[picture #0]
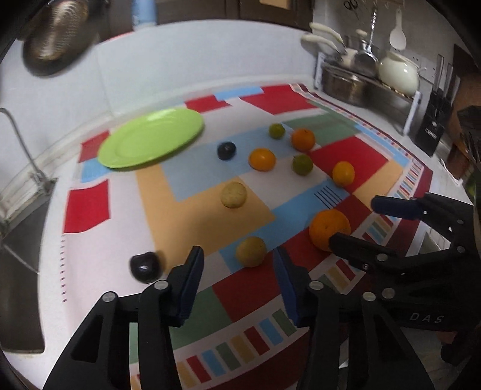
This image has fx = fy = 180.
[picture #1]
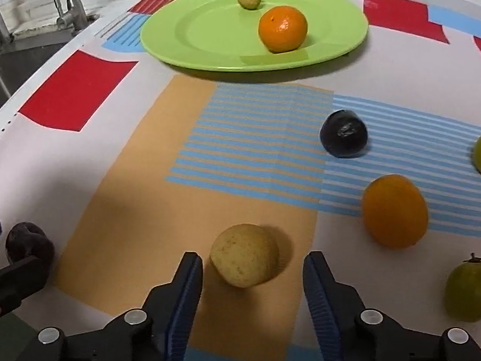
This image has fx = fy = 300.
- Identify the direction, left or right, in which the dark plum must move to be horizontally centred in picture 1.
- left
